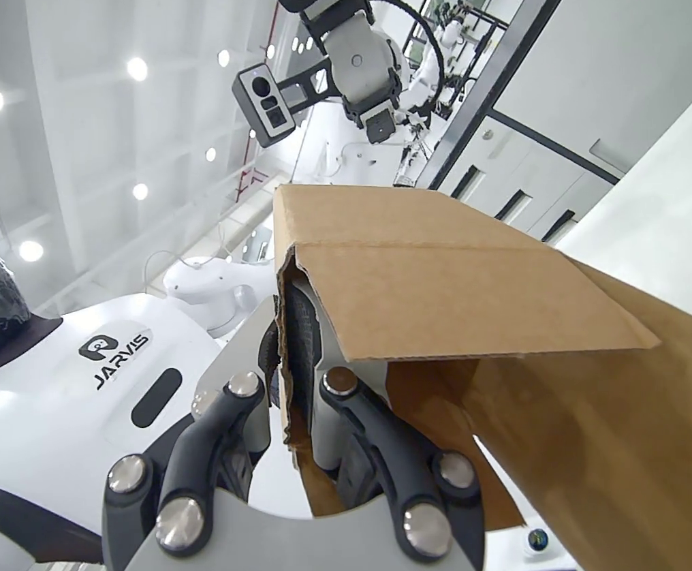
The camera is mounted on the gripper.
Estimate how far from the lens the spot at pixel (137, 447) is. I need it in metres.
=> roughly 0.281 metres
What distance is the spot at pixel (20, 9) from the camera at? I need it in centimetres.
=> roughly 194.4 centimetres
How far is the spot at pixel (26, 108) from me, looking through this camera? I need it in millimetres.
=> roughly 2352 millimetres
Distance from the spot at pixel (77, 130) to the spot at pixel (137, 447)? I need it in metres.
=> roughly 3.885 metres
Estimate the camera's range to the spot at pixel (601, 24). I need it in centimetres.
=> roughly 62.0 centimetres
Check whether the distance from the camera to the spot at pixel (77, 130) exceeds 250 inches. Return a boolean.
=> false
